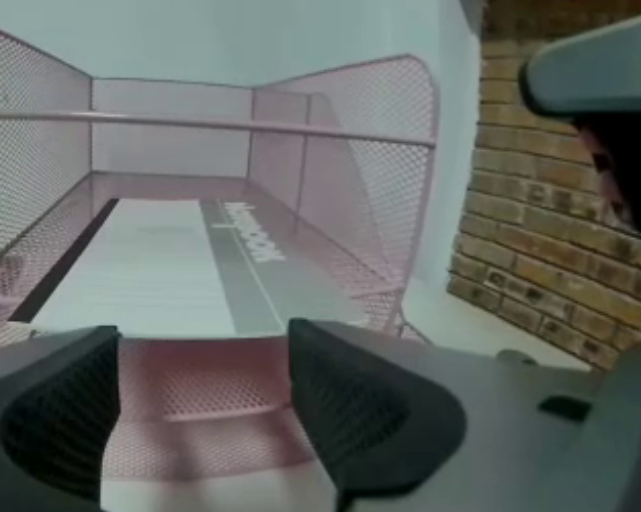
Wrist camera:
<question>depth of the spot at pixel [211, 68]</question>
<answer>Somewhere near 444 millimeters.</answer>
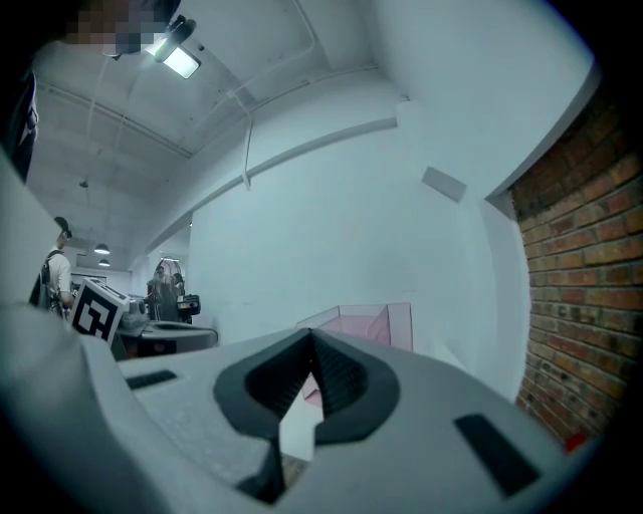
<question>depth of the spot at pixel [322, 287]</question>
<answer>Somewhere near 822 millimeters.</answer>
